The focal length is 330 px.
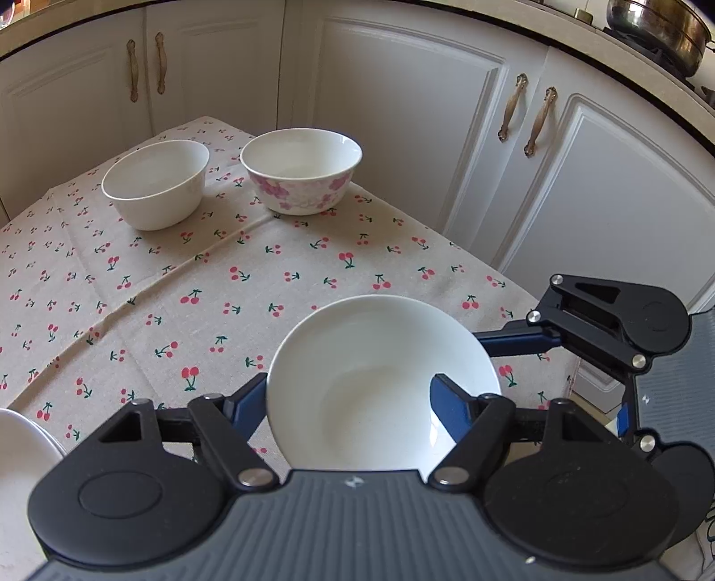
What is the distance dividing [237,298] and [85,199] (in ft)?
0.888

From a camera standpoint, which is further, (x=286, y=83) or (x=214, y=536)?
(x=286, y=83)

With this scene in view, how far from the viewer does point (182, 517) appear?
42mm

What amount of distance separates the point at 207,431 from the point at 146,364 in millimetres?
153

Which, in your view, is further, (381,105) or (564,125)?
(381,105)

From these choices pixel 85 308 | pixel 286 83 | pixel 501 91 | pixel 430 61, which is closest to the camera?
pixel 85 308

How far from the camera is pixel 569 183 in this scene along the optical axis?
482 mm

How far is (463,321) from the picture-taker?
0.246 meters

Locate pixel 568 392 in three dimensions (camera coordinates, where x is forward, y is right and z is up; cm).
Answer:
(21.7, 16.9, -7.2)

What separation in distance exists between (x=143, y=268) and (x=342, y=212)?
0.190m

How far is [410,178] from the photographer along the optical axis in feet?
2.375

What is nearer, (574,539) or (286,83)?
(574,539)

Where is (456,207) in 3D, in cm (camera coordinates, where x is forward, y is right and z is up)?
(68.9, 22.4, 20.5)

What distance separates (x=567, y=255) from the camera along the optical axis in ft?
1.837

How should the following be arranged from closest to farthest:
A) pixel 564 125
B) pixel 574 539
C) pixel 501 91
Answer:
1. pixel 574 539
2. pixel 564 125
3. pixel 501 91

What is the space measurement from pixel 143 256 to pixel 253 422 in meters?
0.213

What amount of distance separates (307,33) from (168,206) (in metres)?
0.688

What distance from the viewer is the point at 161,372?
188 mm

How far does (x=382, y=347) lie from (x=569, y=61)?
1.834 feet

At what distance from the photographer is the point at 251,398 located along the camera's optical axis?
0.395 ft

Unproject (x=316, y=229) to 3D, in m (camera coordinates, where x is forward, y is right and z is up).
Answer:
(0.291, -0.033, 0.063)

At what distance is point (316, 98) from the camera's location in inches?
29.05

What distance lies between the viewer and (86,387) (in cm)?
16.8
